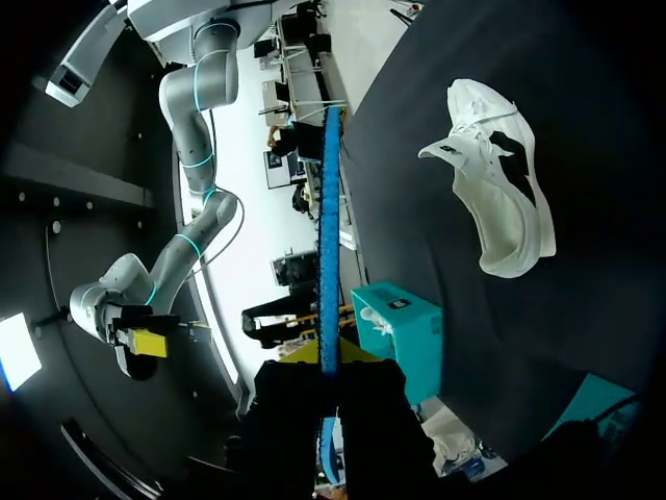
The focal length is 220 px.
Operator: i need the depth for pixel (379, 213)
Give it in cm. Tell me briefly.
Robot: Roughly 75 cm from the viewpoint.
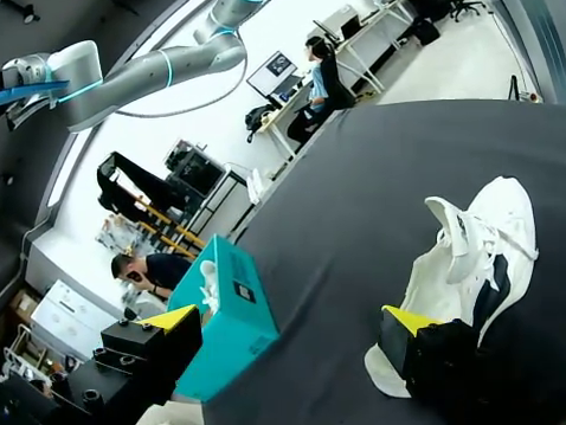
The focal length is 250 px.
Operator: i need the depth for pixel (263, 179)
Give it in cm. Tell me briefly.
Robot: Roughly 298 cm from the viewpoint.
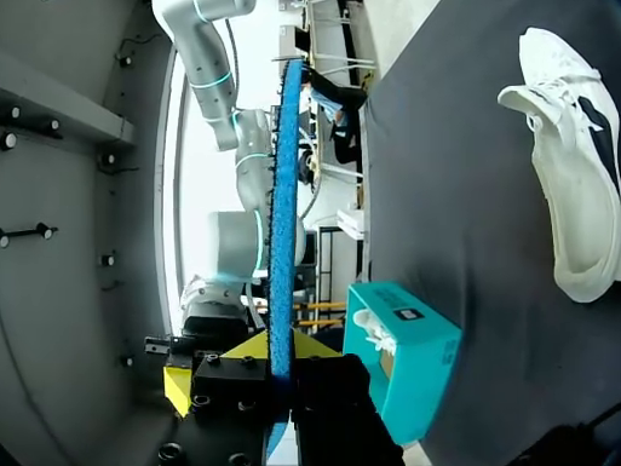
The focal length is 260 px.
Operator: i need the depth for pixel (174, 225)
Give it in cm. Tell me briefly.
Robot: Roughly 309 cm from the viewpoint.
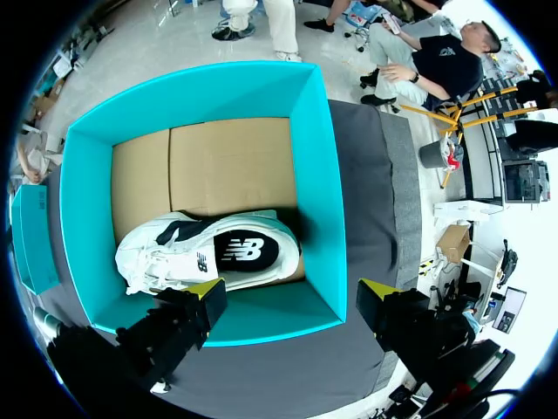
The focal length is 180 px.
Operator: i need the depth for pixel (448, 236)
Give it in cm. Tell me briefly.
Robot: Roughly 138 cm from the viewpoint.
